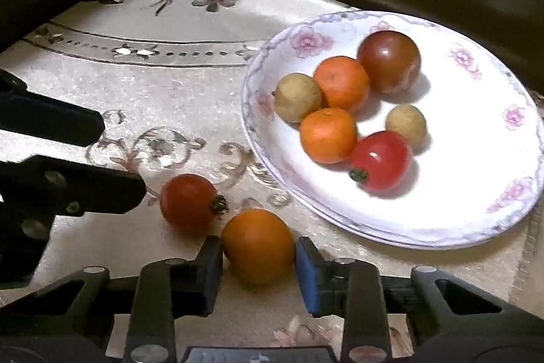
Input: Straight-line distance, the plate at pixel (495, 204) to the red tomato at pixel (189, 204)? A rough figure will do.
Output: about 6 inches
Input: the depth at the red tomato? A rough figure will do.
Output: about 7 inches
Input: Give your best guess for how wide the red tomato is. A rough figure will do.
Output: about 1 inch
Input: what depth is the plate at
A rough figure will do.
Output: about 6 inches
